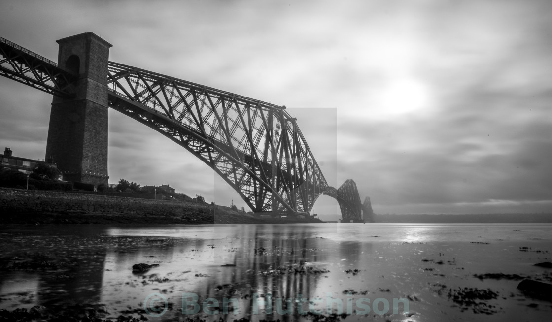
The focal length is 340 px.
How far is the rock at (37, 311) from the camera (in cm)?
479.3
